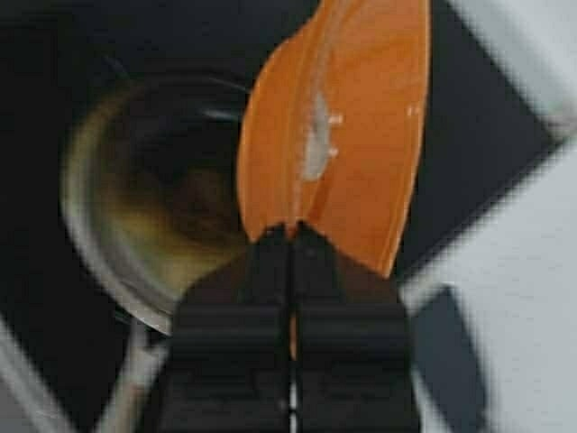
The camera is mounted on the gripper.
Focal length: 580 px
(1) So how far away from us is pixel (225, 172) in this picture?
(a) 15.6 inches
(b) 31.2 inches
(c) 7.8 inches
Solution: a
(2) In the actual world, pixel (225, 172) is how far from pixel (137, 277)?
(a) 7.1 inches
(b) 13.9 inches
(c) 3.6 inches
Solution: c
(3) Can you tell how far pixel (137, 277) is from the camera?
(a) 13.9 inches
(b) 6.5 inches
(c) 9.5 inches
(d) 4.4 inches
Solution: a
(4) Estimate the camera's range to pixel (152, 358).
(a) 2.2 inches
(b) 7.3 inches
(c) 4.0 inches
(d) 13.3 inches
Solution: d
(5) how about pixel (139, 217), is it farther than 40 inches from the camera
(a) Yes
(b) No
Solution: b
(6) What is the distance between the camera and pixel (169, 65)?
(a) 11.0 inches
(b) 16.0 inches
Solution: b
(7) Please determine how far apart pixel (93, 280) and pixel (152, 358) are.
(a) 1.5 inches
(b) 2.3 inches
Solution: b
